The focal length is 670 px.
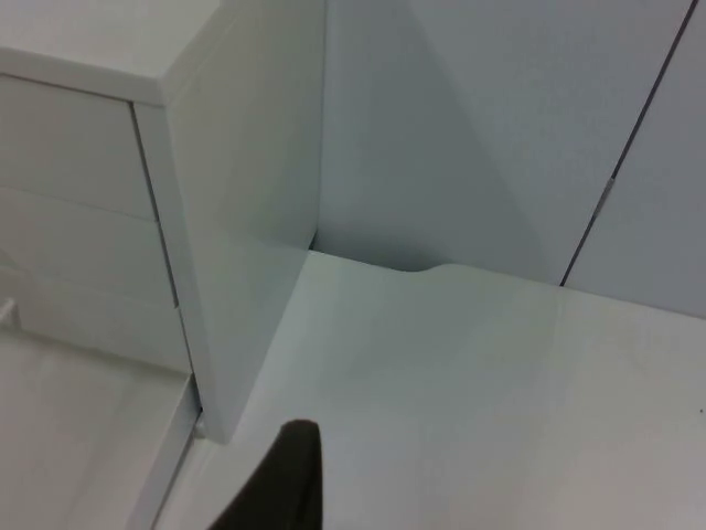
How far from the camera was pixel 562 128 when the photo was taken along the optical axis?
0.557 meters

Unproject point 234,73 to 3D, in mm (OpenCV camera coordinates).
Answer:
(-64, -116, 371)

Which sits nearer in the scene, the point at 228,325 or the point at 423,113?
the point at 228,325

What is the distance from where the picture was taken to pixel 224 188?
0.400 m

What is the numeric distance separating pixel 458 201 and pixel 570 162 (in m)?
0.110

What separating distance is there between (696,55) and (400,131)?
0.235 metres

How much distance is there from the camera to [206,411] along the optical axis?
1.693ft

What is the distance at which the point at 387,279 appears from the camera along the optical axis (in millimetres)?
685

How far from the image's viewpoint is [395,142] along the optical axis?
0.610m

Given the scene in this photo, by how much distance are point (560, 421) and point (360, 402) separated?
6.88 inches

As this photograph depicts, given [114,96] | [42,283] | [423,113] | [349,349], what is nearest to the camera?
[114,96]

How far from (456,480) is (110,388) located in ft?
0.928

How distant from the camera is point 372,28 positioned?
0.532m

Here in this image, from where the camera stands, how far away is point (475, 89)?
0.550 metres

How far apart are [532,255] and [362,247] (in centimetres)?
17.7

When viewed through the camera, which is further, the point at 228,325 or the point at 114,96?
the point at 228,325

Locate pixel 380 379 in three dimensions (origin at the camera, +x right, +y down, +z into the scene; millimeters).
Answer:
(25, 85, 603)

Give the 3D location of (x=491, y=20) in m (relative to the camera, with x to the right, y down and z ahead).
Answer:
(0.104, -0.196, 0.503)

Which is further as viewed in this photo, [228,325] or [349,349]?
[349,349]

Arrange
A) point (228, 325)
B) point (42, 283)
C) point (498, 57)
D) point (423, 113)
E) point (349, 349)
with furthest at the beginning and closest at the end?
point (349, 349) → point (423, 113) → point (498, 57) → point (228, 325) → point (42, 283)

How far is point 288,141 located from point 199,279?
0.547ft

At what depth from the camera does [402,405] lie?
58.6 centimetres

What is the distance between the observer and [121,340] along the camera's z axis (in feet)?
1.529
